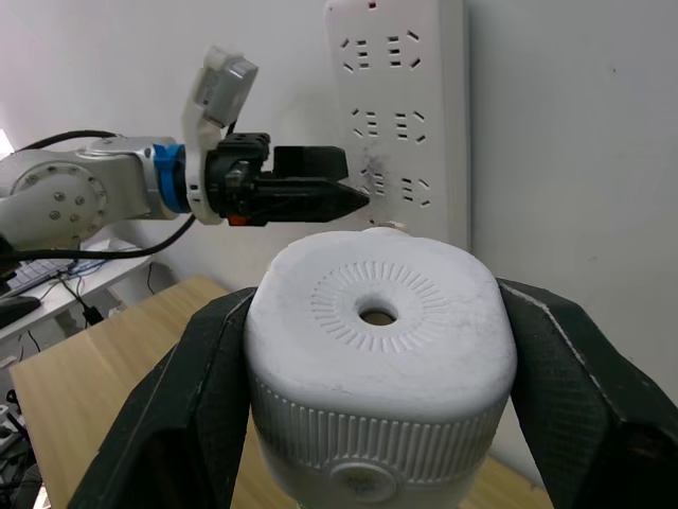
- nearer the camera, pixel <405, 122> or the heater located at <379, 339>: the heater located at <379, 339>
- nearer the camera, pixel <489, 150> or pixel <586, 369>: pixel <586, 369>
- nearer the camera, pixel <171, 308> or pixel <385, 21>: pixel <385, 21>
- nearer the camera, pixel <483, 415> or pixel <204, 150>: pixel <483, 415>
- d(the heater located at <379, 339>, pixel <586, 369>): 0.035m
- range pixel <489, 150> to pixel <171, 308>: 0.565m
